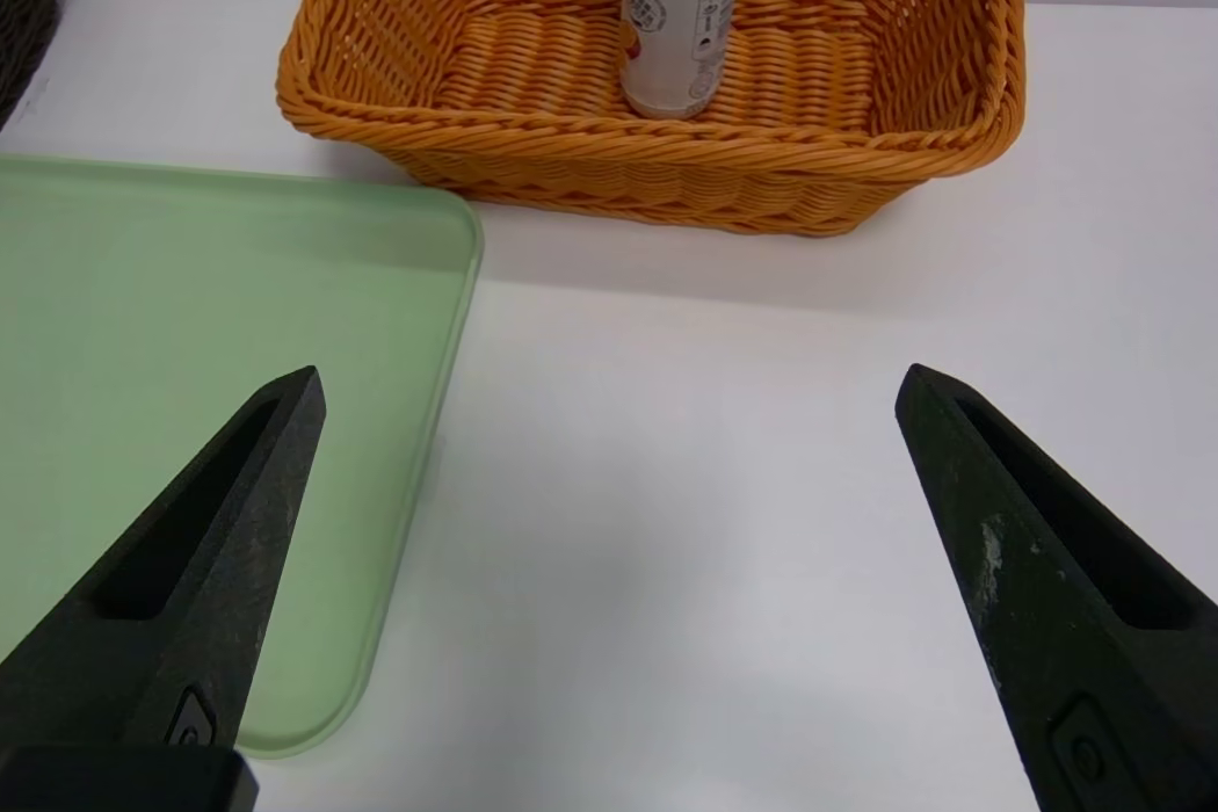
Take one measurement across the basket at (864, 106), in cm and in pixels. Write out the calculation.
Actual span: about 28.5 cm
Opposite edges: (287, 117), (1021, 117)
Span in the image = 1021 - 287 = 734 px
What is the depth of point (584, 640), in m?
0.296
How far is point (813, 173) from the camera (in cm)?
28.6
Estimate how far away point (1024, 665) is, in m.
0.084
